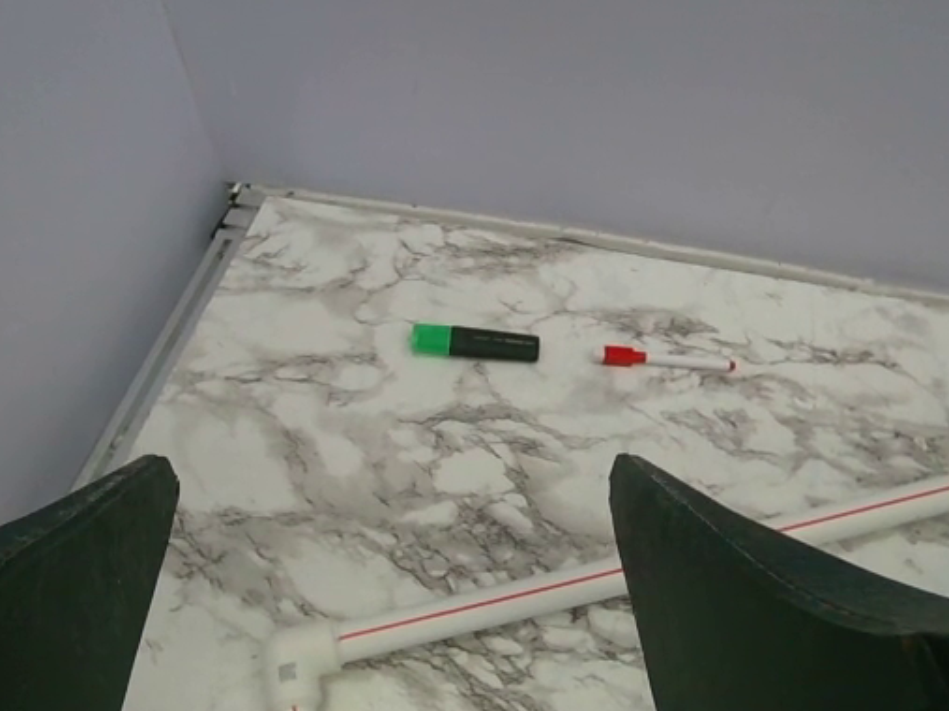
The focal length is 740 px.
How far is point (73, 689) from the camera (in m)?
0.107
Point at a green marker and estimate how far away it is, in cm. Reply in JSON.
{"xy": [442, 341], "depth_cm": 60.3}
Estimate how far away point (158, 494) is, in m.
0.141
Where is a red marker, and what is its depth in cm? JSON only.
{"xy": [620, 356], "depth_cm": 59.2}
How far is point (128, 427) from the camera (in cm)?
60.4
